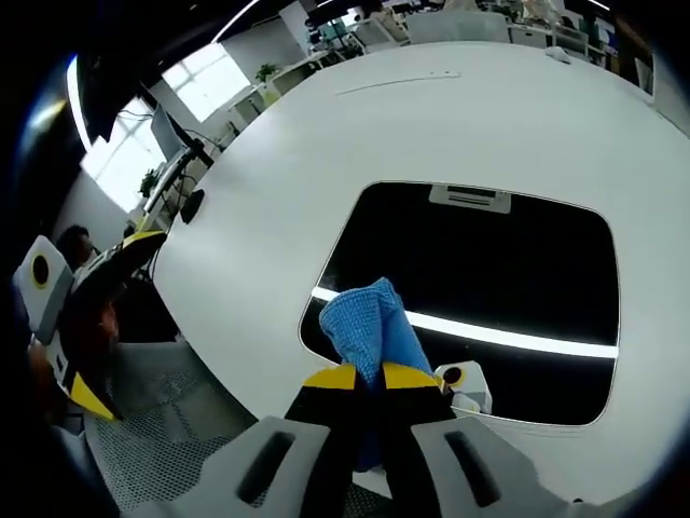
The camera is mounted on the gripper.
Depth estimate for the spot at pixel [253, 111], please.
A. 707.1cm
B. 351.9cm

B

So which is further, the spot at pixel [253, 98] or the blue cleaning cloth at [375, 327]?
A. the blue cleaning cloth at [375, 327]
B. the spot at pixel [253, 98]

B

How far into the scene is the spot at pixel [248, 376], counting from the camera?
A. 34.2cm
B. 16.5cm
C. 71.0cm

B

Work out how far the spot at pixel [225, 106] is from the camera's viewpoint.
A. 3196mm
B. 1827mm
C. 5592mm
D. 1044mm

A

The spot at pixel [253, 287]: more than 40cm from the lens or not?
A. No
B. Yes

A

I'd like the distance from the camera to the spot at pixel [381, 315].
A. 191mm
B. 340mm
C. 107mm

C

